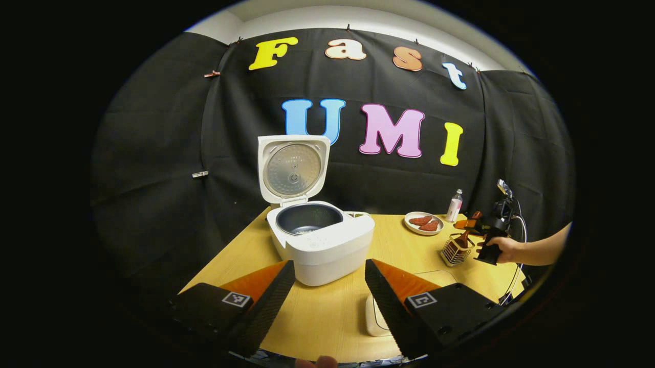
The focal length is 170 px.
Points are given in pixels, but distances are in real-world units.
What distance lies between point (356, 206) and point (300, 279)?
602 mm

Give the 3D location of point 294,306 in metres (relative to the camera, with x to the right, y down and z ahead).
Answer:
(-0.081, 0.330, 0.291)

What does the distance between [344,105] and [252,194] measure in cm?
75.3

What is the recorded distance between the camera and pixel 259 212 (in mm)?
909

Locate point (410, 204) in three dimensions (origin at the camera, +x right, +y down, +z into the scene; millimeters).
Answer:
(485, 112, 876)

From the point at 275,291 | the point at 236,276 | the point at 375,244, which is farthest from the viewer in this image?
the point at 375,244

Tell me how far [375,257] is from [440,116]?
0.917 metres

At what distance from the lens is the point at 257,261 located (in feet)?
1.461

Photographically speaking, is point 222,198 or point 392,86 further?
point 222,198

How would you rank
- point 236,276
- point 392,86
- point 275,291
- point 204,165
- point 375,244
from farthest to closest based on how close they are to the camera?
point 204,165, point 392,86, point 375,244, point 236,276, point 275,291

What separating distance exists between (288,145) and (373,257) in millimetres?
493

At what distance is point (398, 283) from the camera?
0.093 meters

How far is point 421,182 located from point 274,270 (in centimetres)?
93.3

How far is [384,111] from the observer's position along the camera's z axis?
2.386ft

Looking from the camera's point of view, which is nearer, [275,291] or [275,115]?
[275,291]

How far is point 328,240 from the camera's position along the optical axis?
0.339 m

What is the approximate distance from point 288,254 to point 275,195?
0.858 ft

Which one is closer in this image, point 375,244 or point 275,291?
point 275,291

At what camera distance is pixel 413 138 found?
2.499 ft

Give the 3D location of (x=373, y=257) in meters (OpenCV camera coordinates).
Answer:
(0.157, 0.270, 0.497)

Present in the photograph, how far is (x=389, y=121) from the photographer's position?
74.3cm

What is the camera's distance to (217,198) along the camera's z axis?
33.44 inches

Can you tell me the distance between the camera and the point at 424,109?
698 millimetres
